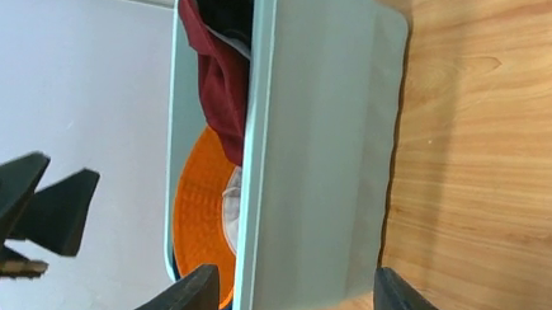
Prompt: If a function returns true when its first argument is nearer the camera, does `check(the red hat at pixel (222, 65), the orange hat at pixel (199, 242))` return true? Answer in JSON.
Response: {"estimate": "yes"}

Prompt: Would the camera flash's light be stronger by the time it reached the red hat at pixel (222, 65) than at the orange hat at pixel (199, 242)? Answer in JSON.
Response: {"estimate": "yes"}

